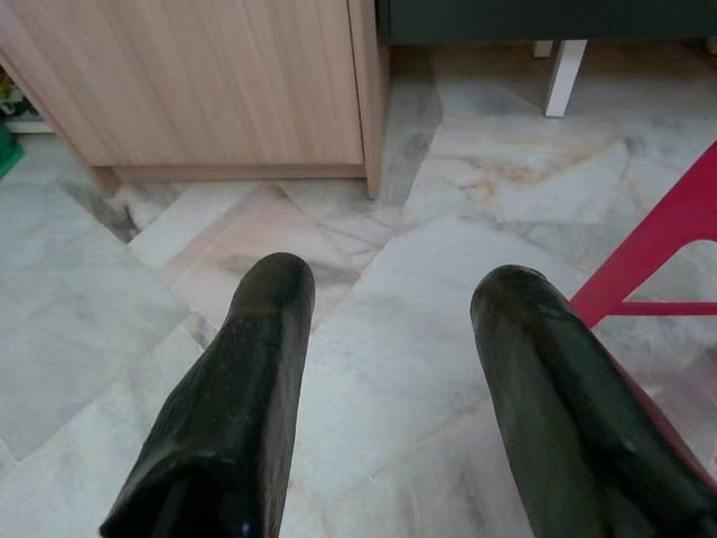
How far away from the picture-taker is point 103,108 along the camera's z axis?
30.48 inches

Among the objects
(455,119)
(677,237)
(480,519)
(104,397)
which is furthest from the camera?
(455,119)

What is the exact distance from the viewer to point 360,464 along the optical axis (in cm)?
61.8

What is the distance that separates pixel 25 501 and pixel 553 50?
1389 mm

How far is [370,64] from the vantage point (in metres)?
0.722

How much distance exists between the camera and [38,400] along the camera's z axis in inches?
28.07

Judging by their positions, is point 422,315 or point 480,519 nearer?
point 480,519

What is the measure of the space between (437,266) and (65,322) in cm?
66.1

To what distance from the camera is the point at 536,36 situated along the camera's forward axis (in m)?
0.781

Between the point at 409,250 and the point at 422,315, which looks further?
the point at 409,250

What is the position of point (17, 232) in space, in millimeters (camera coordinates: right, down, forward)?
(-714, -80, 922)

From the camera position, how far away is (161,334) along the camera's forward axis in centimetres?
75.9

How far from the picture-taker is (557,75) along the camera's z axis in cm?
91.9

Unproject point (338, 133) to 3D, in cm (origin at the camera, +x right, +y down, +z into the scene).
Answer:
(-4.5, -23.5, 77.7)

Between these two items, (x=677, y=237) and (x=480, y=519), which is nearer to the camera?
(x=677, y=237)

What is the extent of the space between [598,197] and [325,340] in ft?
1.909

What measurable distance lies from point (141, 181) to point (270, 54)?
1.505 feet

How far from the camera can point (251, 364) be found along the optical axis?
64 millimetres

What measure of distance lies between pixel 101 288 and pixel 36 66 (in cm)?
37.7

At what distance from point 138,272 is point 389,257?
46.5 centimetres

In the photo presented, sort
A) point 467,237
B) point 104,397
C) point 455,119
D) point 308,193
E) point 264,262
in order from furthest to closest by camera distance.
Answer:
point 455,119 > point 308,193 > point 467,237 > point 104,397 > point 264,262

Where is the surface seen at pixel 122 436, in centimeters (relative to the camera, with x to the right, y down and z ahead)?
(-36.0, 24.5, 66.9)

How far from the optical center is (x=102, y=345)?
757mm
